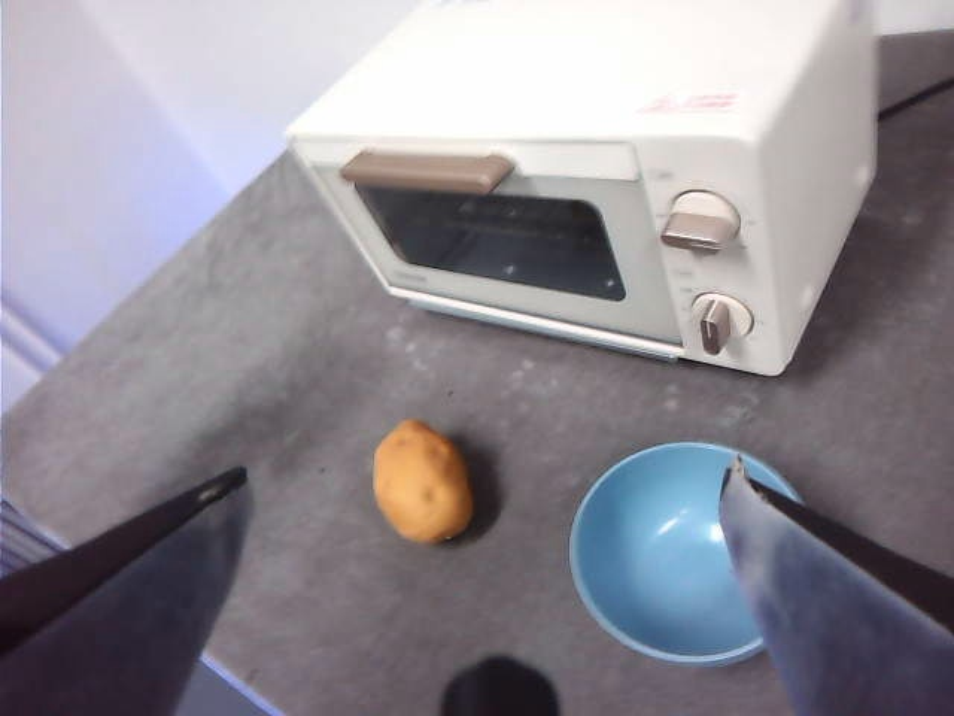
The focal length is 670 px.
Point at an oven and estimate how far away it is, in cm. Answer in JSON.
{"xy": [598, 179], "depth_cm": 37.4}
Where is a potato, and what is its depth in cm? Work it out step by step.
Pixel: (424, 479)
Endpoints: (423, 422), (423, 543)
Span in the image = 543 - 422 = 121 px
Real span ≈ 8.2 cm
Distance = focal length × real span / span in the image = 670 × 8.2 / 121 = 45.4 cm
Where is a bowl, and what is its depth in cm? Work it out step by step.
Pixel: (671, 570)
Endpoints: (650, 655), (701, 445)
Span in the image = √((701 - 650)² + (655 - 445)²) = 216 px
Real span ≈ 11.9 cm
Distance = focal length × real span / span in the image = 670 × 11.9 / 216 = 36.9 cm
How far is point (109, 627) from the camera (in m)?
0.087
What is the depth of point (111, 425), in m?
0.700
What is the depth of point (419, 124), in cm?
43.3
